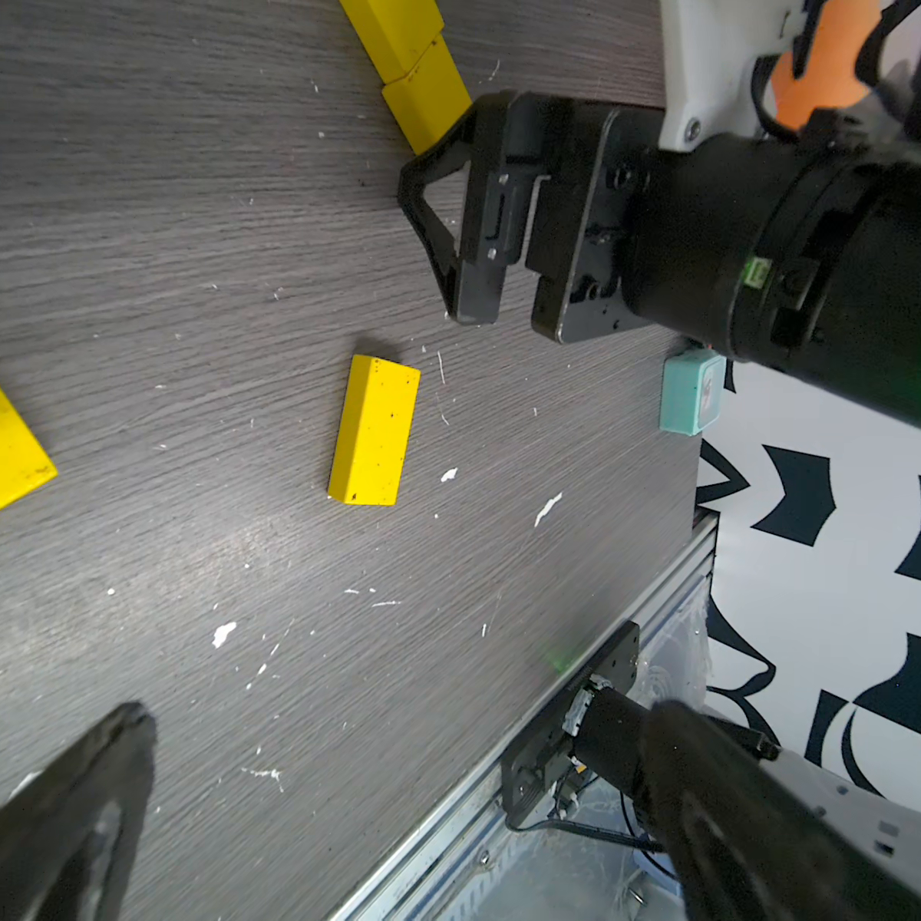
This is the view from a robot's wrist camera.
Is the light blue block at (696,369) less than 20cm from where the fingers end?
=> Nope.
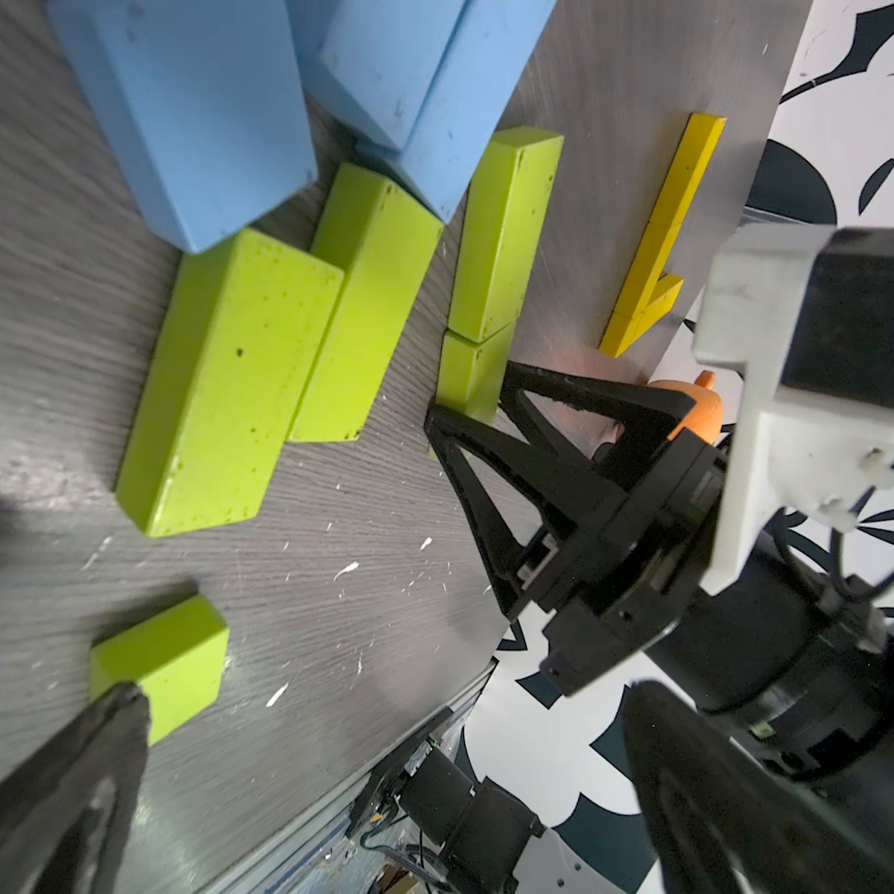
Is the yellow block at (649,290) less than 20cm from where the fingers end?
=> Nope.
